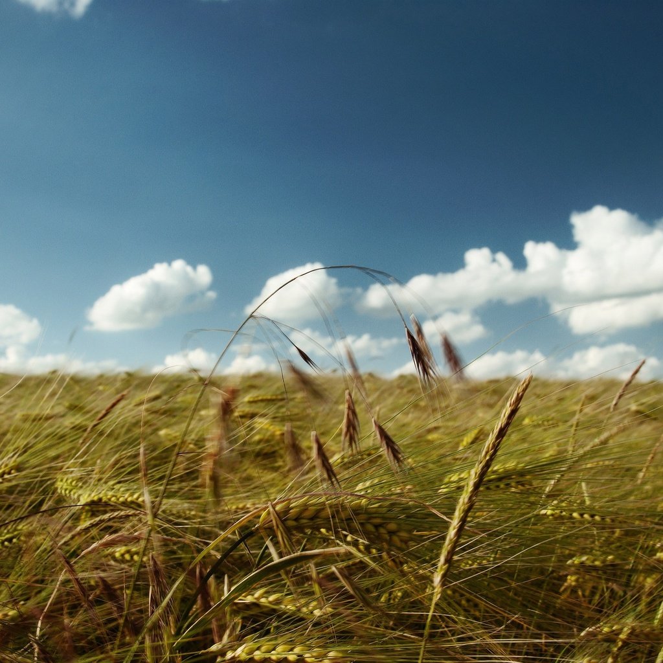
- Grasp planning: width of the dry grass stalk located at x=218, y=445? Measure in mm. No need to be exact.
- The real-world width of the dry grass stalk located at x=218, y=445 is close to 12 millimetres.
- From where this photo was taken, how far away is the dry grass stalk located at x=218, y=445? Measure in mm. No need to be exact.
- Looking through the camera, the dry grass stalk located at x=218, y=445 is about 524 millimetres away.
